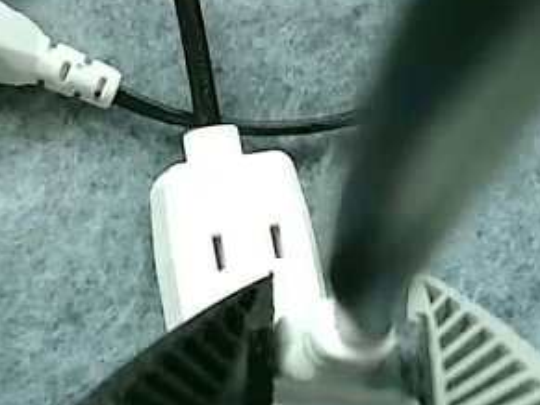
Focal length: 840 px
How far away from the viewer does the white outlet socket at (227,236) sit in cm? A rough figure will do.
16
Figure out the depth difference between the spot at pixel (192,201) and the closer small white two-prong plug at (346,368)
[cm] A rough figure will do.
4
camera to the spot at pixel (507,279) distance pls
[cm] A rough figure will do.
20
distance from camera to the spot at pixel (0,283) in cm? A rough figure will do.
17
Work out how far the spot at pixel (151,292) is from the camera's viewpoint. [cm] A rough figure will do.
18
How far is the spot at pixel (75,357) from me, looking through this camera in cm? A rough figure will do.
17
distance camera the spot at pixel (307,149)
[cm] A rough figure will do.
19
